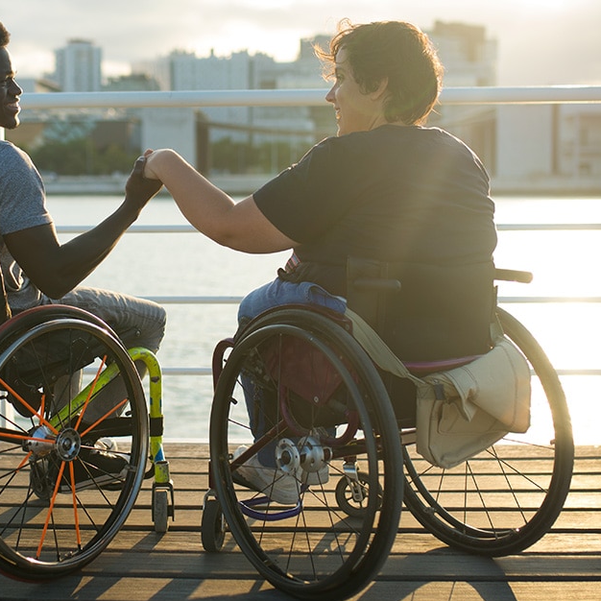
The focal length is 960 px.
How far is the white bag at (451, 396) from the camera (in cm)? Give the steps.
Opposite edges: (346, 313), (527, 430)
True span ≈ 33.6 cm
Apparent span = √((527 − 346)² + (430 − 313)²) = 216 px
Distance = focal length × true span ÷ apparent span = 960 × 33.6 ÷ 216 = 149.3 cm
